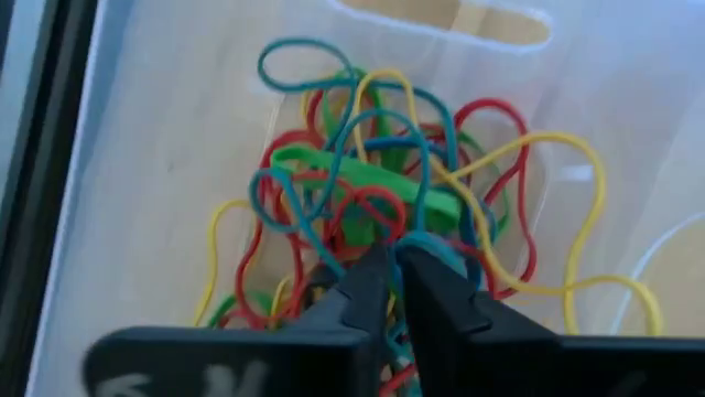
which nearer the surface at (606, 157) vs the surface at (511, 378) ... the surface at (511, 378)
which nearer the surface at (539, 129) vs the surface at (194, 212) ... the surface at (539, 129)
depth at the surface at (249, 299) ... 15.6 cm
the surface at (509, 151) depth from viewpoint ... 14.0 cm
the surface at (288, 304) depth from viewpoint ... 14.6 cm
